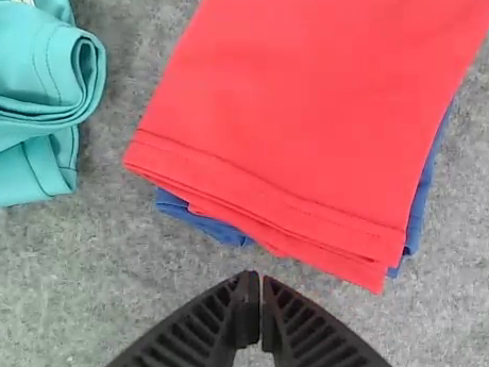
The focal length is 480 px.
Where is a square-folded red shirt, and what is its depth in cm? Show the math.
Location: (318, 65)
Edges: (179, 39), (432, 140)
Span in pixels = sqrt((432 - 179)^2 + (140 - 39)^2) = 272 px
Real span: about 13.0 cm
Distance from the camera = focal length * real span / span in pixels = 480 * 13.0 / 272 = 22.9 cm
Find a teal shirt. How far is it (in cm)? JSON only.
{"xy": [24, 72], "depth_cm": 23.1}
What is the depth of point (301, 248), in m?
0.225
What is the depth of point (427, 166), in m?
0.251
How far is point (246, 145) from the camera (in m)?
0.224
